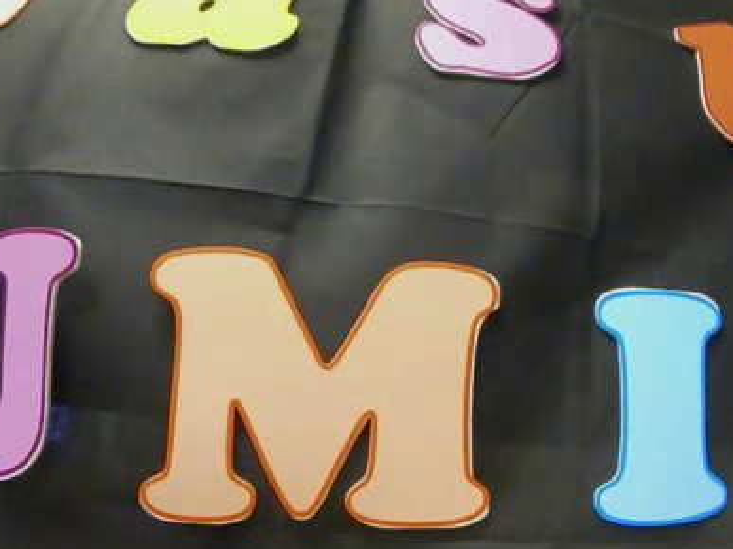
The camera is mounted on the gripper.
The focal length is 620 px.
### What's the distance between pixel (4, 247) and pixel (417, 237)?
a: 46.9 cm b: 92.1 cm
a

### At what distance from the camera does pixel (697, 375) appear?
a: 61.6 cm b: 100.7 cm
a

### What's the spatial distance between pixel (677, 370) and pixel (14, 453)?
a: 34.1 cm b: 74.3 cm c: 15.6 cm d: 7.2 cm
b

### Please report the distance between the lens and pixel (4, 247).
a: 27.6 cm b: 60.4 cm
b

